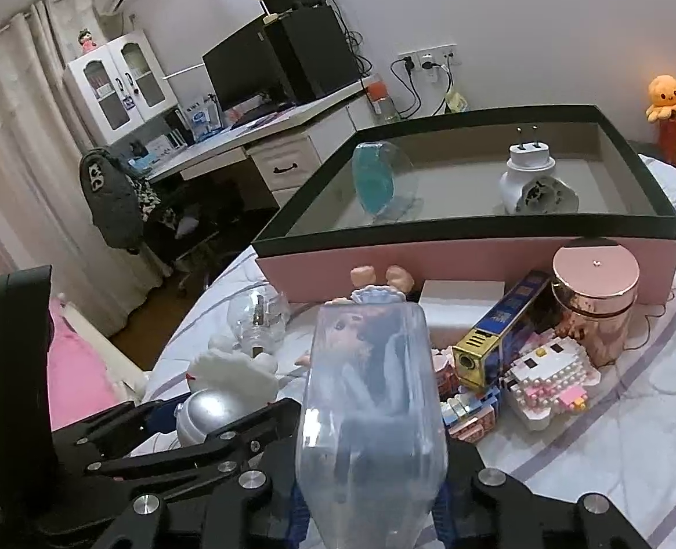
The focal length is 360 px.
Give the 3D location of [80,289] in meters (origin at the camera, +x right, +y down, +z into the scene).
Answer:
(-1.720, 0.032, 1.945)

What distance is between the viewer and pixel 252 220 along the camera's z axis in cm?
228.6

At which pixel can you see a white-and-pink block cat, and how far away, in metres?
(550, 378), 0.125 metres

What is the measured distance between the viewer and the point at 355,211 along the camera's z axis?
0.363 meters

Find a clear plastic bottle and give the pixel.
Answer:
(373, 436)

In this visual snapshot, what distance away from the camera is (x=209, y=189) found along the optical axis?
6.077 feet

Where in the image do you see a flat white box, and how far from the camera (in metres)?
(463, 297), 0.191 metres

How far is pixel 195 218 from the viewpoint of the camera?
1.742 meters

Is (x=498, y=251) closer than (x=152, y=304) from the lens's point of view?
Yes

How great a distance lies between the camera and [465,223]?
0.182 metres

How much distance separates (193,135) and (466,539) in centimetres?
252.1

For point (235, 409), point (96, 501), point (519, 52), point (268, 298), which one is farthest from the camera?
point (519, 52)

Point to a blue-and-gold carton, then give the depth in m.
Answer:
(498, 331), 0.139 m

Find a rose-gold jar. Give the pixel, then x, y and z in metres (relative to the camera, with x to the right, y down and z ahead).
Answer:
(596, 297), at (0.108, 0.006, 0.122)

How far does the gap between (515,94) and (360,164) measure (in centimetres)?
116.7

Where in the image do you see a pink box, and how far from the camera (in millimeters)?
(463, 262), 196 millimeters

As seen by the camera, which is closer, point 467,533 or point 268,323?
point 467,533

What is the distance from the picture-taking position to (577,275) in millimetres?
134

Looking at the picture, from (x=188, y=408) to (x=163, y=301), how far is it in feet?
7.531

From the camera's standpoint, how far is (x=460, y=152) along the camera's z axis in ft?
1.221

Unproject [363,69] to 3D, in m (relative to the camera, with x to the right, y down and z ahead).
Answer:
(0.088, -0.885, 1.353)

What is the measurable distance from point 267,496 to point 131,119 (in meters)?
2.502

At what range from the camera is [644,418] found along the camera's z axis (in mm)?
107
